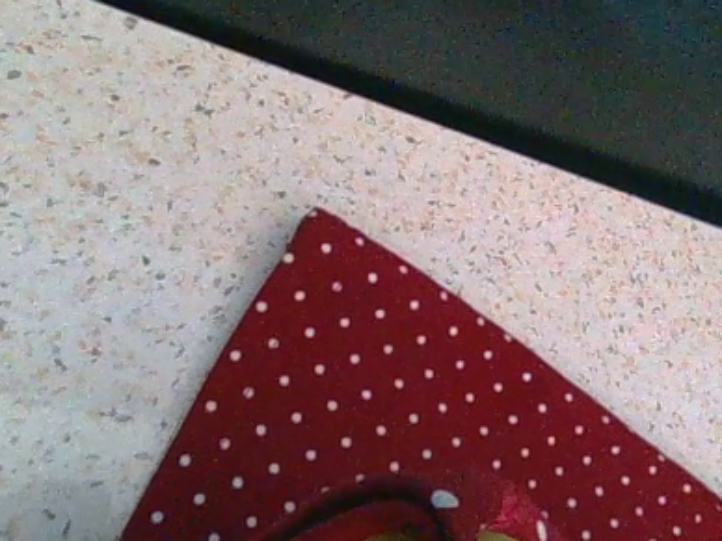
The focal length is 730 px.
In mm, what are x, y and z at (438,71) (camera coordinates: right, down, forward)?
(29, -72, 267)

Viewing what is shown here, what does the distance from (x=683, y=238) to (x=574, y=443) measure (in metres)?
0.123

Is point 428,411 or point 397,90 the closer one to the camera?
point 428,411

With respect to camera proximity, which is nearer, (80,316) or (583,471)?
(80,316)

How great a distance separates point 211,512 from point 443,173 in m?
0.149

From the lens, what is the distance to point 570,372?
277 millimetres

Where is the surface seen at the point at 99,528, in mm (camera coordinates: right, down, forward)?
(-72, 72, 205)

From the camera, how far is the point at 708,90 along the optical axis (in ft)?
0.839

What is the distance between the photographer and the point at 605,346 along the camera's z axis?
0.941ft

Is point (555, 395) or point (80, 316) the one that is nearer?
point (80, 316)

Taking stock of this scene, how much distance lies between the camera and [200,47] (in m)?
0.259

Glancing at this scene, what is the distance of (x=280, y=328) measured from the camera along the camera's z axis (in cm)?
23.3

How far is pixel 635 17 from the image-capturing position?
22.9 centimetres

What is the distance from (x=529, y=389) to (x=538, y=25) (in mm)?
125

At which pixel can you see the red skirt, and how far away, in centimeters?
[399, 383], 24.2 centimeters

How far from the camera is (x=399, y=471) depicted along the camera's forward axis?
0.232 metres

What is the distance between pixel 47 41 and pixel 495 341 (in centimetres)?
17.6

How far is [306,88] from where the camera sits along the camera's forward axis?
27.0cm
